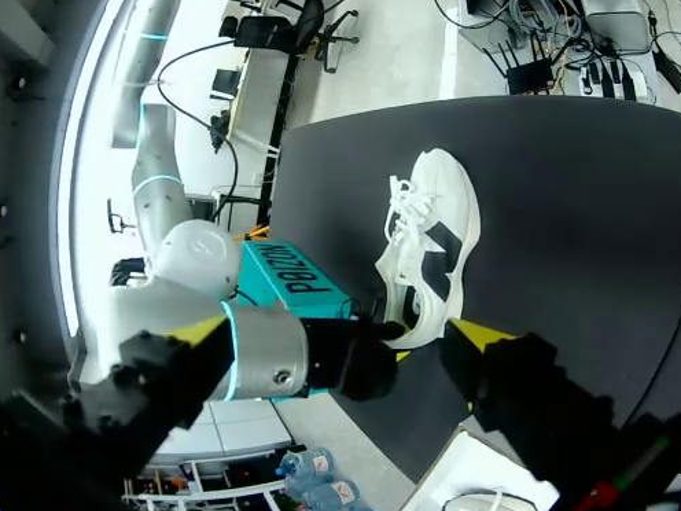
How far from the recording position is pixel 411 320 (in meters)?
0.410

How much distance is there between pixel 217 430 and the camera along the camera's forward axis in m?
2.522

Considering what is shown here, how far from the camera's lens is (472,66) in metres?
1.110

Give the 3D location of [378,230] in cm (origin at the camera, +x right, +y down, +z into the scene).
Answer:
(7.6, -5.0, 57.5)

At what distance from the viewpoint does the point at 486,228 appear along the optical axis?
0.370 meters

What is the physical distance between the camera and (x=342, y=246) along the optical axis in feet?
2.239

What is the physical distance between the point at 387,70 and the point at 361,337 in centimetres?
192.3

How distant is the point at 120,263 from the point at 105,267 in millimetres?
809

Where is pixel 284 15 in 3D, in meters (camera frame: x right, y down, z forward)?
(-0.605, -2.605, 2.323)

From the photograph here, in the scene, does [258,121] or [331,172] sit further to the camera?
[258,121]

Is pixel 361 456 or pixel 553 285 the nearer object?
pixel 553 285

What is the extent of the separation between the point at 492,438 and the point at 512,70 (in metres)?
1.183

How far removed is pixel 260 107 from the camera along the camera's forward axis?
301.6 cm

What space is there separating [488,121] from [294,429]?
3.262 m

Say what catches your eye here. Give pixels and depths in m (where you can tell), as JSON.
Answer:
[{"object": "shoebox", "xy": [464, 503]}, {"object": "sneaker", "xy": [430, 243], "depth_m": 0.364}]

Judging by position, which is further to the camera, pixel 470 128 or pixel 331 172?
pixel 331 172

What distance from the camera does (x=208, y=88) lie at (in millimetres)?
2528

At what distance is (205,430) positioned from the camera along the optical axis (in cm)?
244.1
